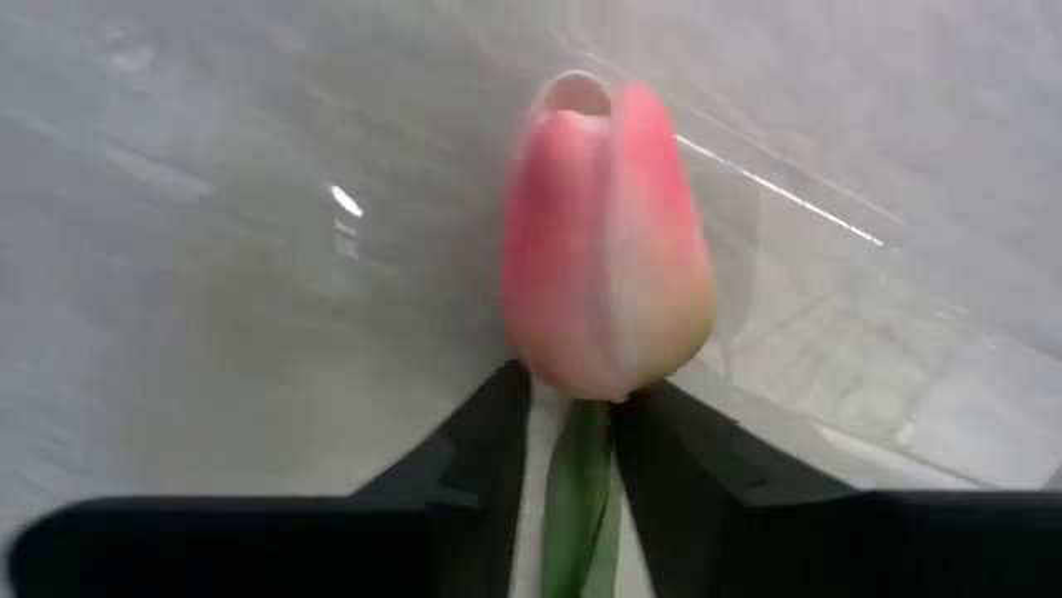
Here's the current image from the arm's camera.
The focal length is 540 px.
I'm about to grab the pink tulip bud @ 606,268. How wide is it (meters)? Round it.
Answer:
roughly 0.03 m
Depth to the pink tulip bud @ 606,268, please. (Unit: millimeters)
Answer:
roughly 80 mm
